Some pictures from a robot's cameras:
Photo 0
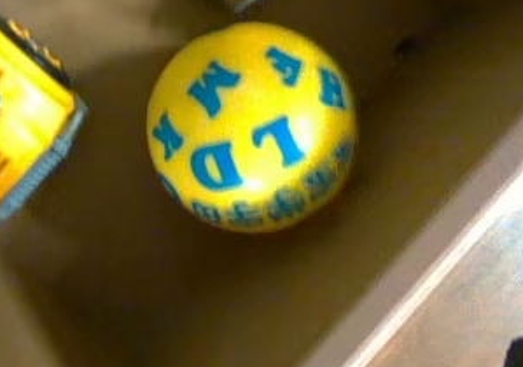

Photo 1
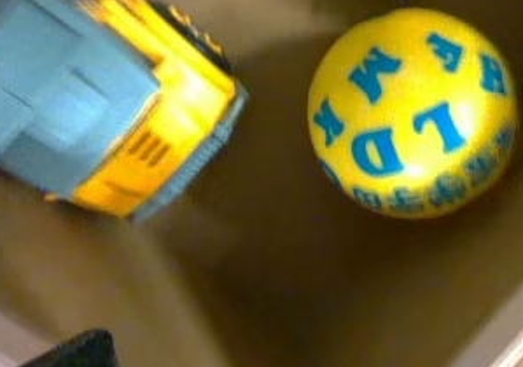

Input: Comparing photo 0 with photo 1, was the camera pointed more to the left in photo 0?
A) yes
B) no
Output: B
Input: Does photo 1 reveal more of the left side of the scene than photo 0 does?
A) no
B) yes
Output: B
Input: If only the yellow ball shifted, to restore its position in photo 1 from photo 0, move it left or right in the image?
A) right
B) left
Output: A
